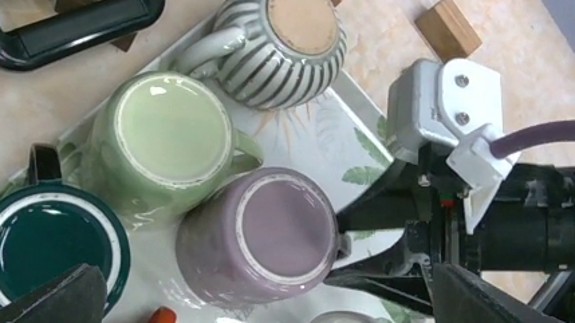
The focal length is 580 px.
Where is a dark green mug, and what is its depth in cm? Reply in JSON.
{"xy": [48, 231], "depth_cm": 30.5}
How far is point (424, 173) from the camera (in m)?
0.262
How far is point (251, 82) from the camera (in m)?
0.427
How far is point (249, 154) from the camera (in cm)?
39.0
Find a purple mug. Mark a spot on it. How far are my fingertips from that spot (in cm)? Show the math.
Where the fingertips would meet: pixel (265, 280), depth ~ 14.9 cm
Purple mug: pixel (258, 235), depth ~ 34.6 cm
Ahead = object depth - fingertip depth = 34.6 - 14.9 = 19.7 cm
Right of the fingertips ~ -0.4 cm
Down from the fingertips ~ -0.1 cm
Total distance = sqrt(ahead**2 + right**2 + down**2) = sqrt(19.7**2 + (-0.4)**2 + (-0.1)**2) = 19.7 cm
